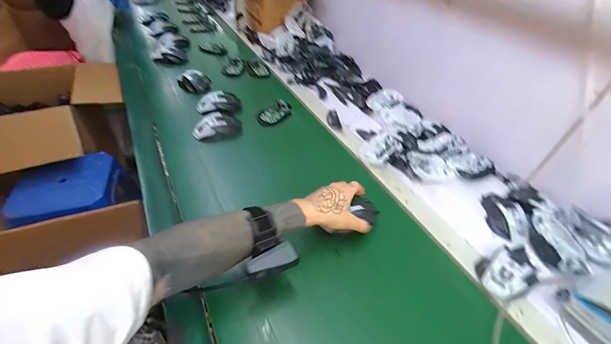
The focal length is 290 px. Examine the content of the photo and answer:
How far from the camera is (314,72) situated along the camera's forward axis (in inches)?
39.03

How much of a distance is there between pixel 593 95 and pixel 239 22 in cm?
116.4

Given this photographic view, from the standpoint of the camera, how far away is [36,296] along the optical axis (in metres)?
0.215

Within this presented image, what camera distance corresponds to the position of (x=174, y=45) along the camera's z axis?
105.8 centimetres

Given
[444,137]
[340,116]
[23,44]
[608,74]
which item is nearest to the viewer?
[608,74]

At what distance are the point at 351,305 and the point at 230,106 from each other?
23.57 inches

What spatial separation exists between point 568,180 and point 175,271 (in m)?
0.713

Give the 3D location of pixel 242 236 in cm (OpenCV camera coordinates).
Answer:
(-8.4, 8.6, 38.5)

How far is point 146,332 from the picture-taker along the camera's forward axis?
0.768 metres

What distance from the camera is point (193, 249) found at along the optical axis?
1.143ft

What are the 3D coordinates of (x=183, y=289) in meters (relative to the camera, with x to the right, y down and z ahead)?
(-0.155, 0.148, 0.366)

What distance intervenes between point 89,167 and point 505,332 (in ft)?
4.153

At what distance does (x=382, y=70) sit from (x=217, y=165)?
655mm

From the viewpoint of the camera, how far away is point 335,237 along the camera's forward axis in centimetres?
52.9

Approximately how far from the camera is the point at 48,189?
0.957 m

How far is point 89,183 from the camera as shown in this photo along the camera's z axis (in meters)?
1.016

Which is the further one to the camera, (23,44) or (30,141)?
(23,44)

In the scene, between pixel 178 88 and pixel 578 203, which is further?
pixel 178 88

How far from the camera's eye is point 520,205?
22.96 inches

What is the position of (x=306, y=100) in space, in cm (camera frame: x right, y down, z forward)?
(0.4, -21.7, 88.0)

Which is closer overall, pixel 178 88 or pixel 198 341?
pixel 198 341

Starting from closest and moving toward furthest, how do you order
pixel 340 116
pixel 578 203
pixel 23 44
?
pixel 578 203 < pixel 340 116 < pixel 23 44

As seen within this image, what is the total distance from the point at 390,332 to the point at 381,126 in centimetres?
50.5
